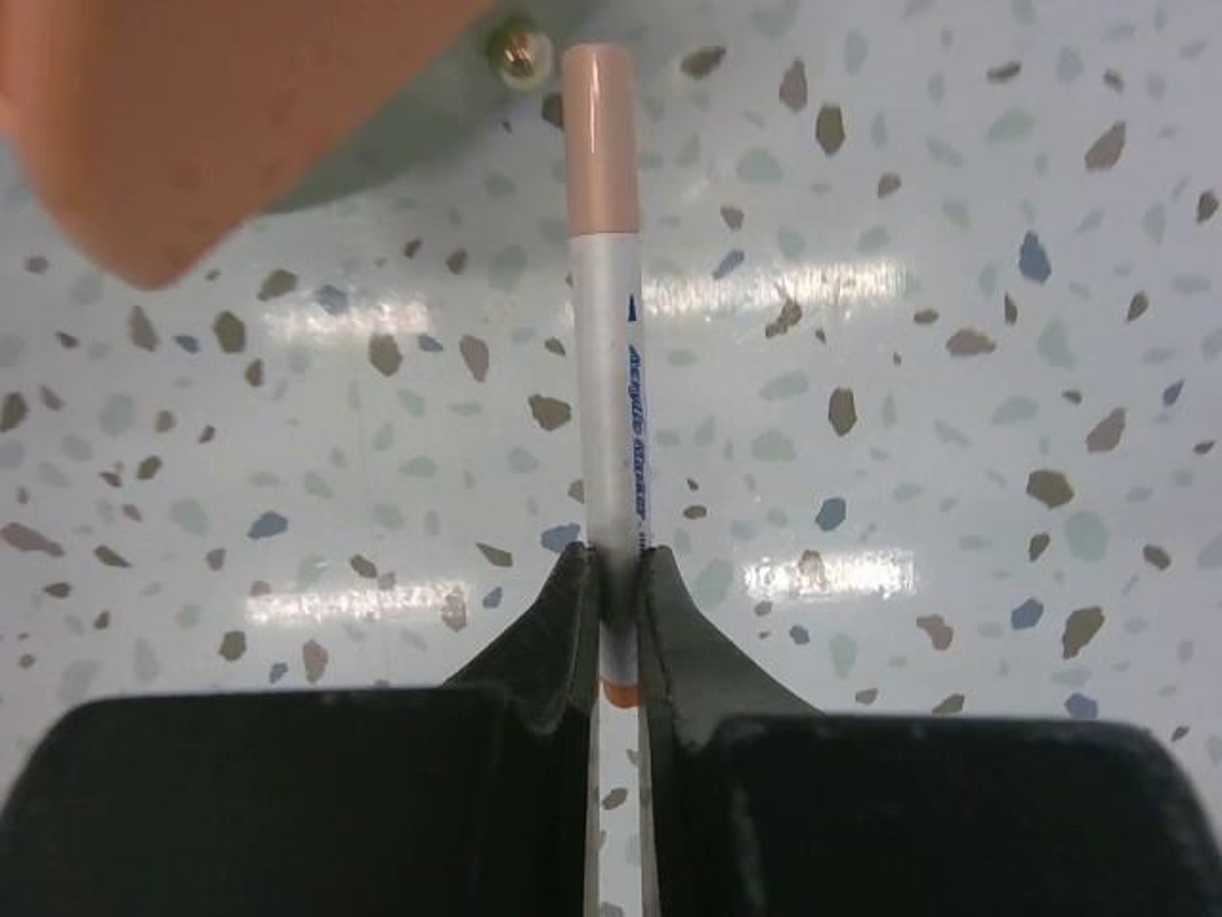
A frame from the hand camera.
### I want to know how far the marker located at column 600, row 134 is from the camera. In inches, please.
4.5 inches or so.

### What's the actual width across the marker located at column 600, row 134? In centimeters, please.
Just about 1.1 centimeters.

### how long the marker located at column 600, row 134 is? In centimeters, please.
About 11.2 centimeters.

